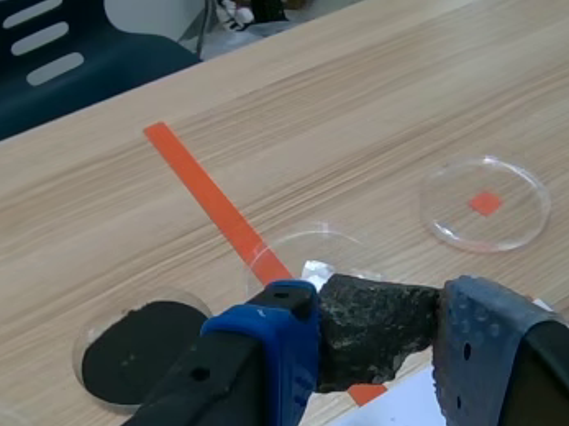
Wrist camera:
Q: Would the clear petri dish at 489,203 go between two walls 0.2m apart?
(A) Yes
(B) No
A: A
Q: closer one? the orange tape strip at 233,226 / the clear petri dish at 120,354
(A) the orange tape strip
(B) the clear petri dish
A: B
